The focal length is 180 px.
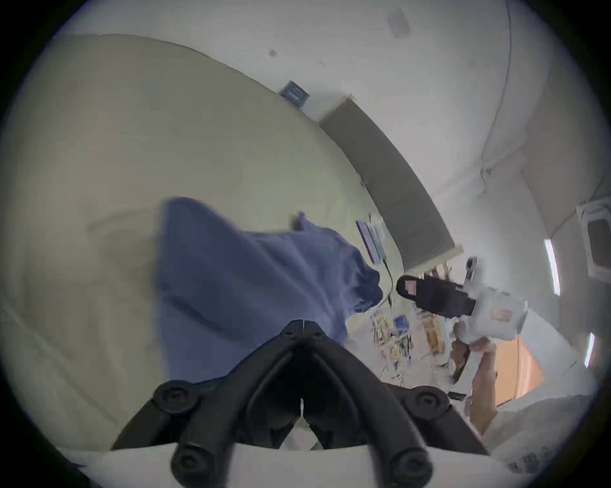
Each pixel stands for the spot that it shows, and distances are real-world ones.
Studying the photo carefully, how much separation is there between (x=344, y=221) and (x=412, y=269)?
541 millimetres

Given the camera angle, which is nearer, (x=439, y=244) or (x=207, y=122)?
(x=207, y=122)

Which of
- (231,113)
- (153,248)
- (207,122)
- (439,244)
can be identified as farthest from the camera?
(439,244)

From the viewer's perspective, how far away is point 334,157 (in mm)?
834

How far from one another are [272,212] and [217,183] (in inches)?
4.12

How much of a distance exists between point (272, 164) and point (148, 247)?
1.012 ft

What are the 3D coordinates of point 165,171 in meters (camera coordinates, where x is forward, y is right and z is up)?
(0.174, -0.174, 0.092)

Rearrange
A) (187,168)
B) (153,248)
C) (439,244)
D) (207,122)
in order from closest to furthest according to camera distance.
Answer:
(153,248) < (187,168) < (207,122) < (439,244)

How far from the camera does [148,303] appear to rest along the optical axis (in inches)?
4.57

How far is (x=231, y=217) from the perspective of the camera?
0.232 m

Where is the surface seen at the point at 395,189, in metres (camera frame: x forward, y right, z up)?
(0.851, 0.465, 0.284)

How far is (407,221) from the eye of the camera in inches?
32.58

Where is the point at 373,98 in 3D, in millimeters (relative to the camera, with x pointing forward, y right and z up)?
(1085, 532, 1145)

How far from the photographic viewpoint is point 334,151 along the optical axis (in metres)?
0.884

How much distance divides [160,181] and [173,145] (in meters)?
0.077

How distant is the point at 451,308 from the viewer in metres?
0.191

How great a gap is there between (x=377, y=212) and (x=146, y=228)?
3.012 ft

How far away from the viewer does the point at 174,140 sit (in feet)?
0.649

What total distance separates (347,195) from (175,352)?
69.2 cm

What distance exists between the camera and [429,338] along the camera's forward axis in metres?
2.838

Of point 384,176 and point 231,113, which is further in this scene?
point 384,176

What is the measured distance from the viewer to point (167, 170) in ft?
0.581

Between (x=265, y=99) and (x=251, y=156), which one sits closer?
(x=251, y=156)
